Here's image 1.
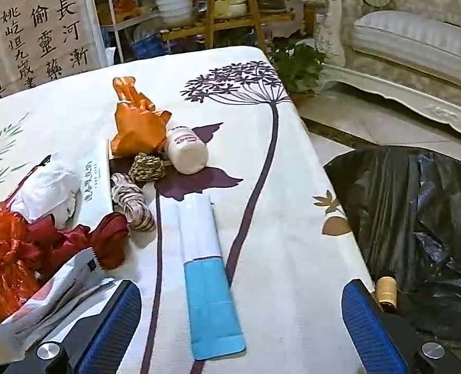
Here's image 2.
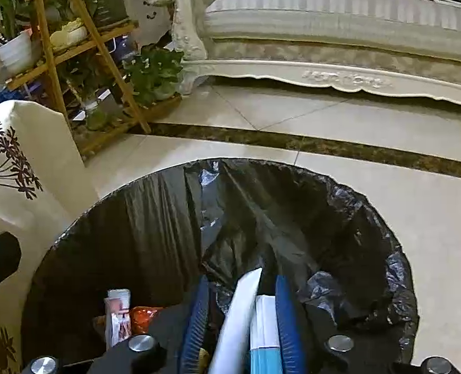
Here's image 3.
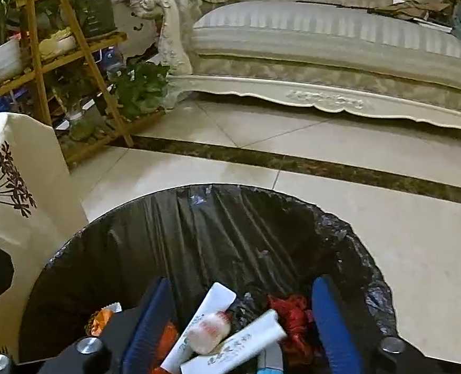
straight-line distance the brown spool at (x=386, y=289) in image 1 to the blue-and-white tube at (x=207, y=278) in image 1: 23.0 centimetres
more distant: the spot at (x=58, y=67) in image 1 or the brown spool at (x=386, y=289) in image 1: the spot at (x=58, y=67) in image 1
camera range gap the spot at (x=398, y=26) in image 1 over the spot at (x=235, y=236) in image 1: 101.2 centimetres
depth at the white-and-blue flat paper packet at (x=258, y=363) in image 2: 9.1 centimetres
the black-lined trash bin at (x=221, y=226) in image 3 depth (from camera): 29.9 centimetres
